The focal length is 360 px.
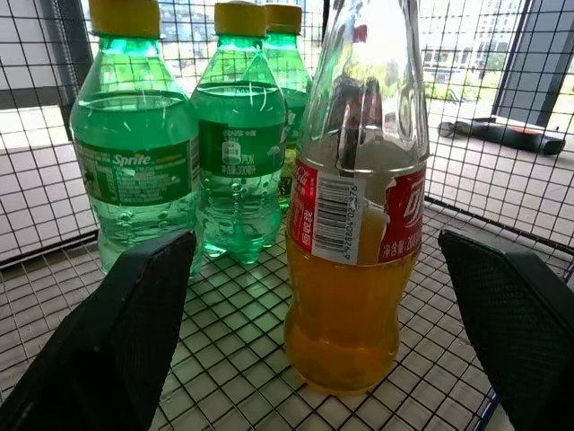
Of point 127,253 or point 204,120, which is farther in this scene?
point 204,120

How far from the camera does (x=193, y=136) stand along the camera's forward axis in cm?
18.3

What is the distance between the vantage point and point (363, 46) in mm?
118

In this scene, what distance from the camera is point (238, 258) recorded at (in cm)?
24.7

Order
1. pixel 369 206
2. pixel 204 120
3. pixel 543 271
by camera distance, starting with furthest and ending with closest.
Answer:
pixel 204 120, pixel 369 206, pixel 543 271

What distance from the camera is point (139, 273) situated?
0.068m

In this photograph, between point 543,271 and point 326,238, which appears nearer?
point 543,271

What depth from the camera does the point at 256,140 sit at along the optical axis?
0.204m

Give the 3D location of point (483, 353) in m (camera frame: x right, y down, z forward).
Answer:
(0.045, 0.032, 0.080)

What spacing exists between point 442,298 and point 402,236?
11.7cm

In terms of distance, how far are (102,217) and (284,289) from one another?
0.376 feet

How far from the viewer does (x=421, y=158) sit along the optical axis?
0.408 feet

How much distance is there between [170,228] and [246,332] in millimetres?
71

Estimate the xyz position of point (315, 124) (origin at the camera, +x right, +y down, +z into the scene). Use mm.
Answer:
(10, -33, 129)

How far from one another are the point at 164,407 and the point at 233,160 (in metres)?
0.130

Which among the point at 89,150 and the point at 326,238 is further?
the point at 89,150

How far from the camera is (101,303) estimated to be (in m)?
0.062

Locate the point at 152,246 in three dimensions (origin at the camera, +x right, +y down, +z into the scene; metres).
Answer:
(-0.030, 0.007, 0.079)

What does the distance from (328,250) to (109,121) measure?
116 mm

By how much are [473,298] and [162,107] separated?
0.504ft

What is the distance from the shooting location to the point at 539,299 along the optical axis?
0.210 ft

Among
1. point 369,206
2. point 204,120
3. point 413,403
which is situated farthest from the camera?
point 204,120

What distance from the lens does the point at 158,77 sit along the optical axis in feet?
0.560
